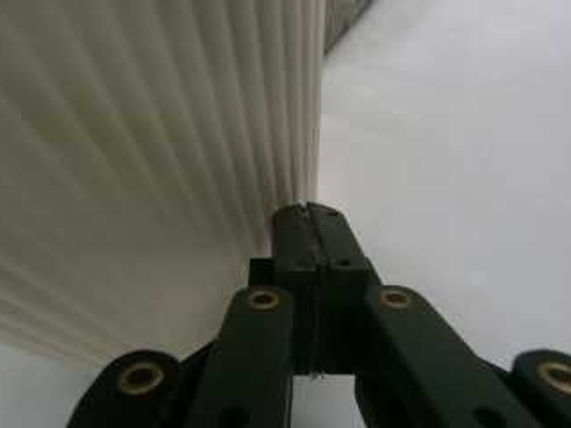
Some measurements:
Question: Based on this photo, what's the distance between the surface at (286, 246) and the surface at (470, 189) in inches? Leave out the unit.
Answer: 3.8

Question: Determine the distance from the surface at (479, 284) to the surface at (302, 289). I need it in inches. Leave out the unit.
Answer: 3.2

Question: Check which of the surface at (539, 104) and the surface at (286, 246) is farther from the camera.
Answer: surface at (539, 104)

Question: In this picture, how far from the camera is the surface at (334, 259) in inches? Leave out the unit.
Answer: 3.1

